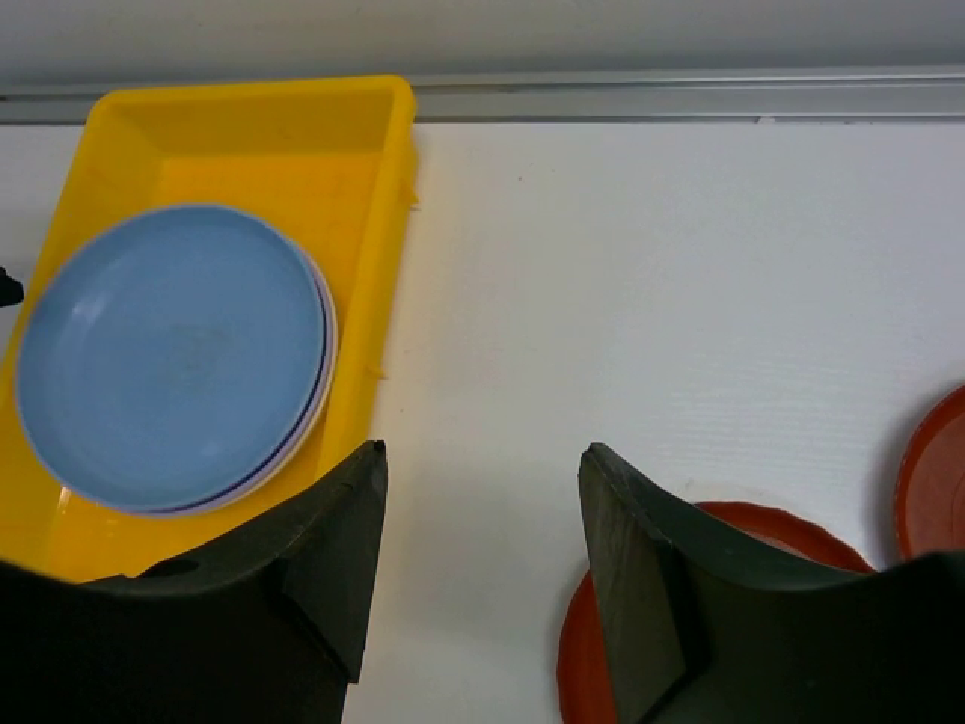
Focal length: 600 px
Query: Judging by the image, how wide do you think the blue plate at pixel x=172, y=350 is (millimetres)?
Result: Around 197 millimetres.
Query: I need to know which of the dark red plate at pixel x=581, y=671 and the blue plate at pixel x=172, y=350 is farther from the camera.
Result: The blue plate.
